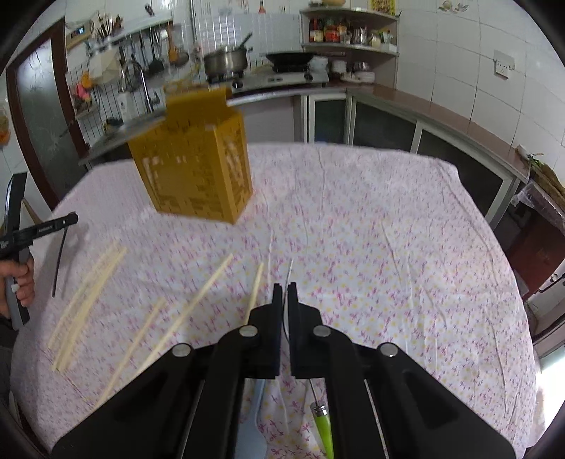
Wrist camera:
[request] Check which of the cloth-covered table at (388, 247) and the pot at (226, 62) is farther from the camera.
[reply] the pot
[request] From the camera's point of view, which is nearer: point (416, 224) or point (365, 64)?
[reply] point (416, 224)
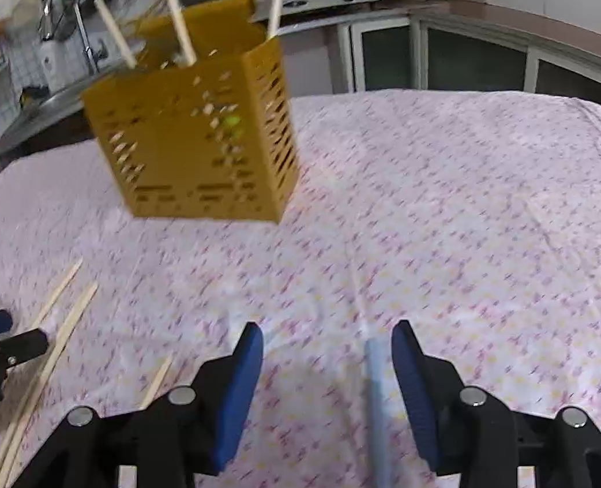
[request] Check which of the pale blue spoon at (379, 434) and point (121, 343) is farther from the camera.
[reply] point (121, 343)
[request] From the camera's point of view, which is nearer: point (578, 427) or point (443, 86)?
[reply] point (578, 427)
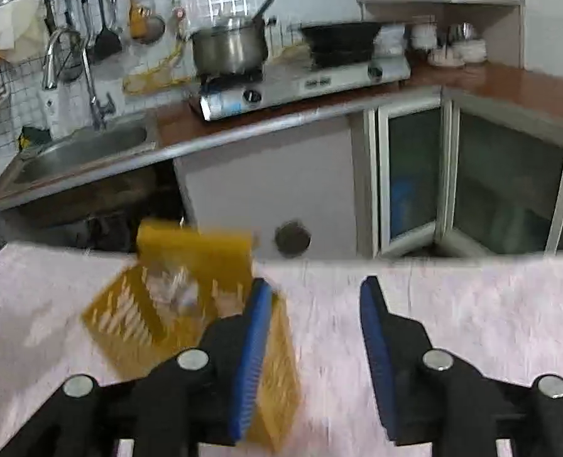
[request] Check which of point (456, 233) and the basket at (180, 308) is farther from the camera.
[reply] point (456, 233)
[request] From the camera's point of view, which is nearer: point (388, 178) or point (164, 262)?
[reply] point (164, 262)
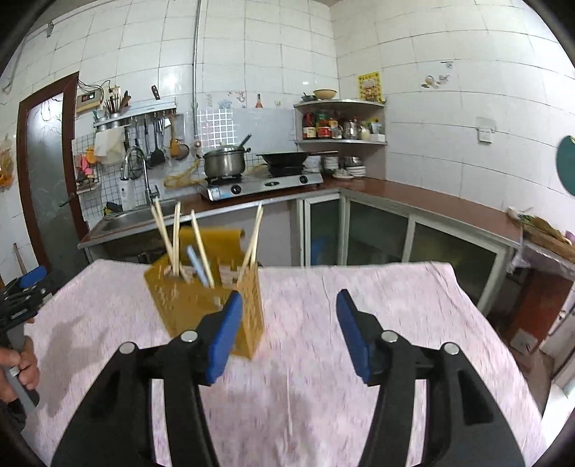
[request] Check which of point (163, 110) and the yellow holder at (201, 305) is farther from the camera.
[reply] point (163, 110)
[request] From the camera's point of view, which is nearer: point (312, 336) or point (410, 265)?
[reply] point (312, 336)
